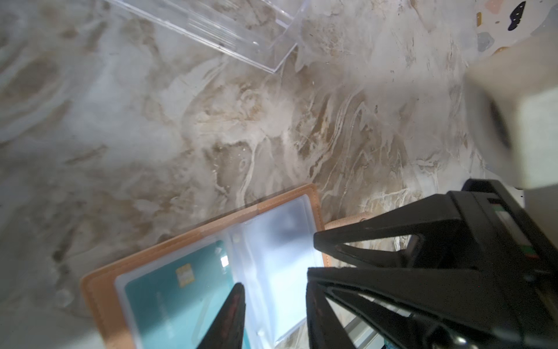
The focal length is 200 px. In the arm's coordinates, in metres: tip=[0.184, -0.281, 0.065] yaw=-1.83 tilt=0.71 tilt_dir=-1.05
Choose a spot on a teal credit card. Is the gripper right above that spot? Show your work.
Teal credit card: at (175, 297)
Going straight down, the gripper lands at: (236, 263)
Error right in the image ≈ -0.039 m
Error up in the image ≈ -0.010 m
Image right, in the arm's axes = (cos(yaw), sin(yaw)) = (cos(-1.83), sin(-1.83)) = (-0.256, -0.967)
Image up, in the arm's axes = (-sin(yaw), cos(yaw)) = (0.967, -0.256)
Move = error right * image right + error up * image up = -0.039 * (-0.256, -0.967) + (-0.010) * (0.967, -0.256) = (0.000, 0.040) m
Target = tip + move = (0.184, -0.281) + (0.000, 0.040) = (0.184, -0.241) m
Distance to move = sqrt(0.000^2 + 0.040^2) = 0.040 m
Lined up (within 0.02 m)? 0.040 >= 0.02, so no
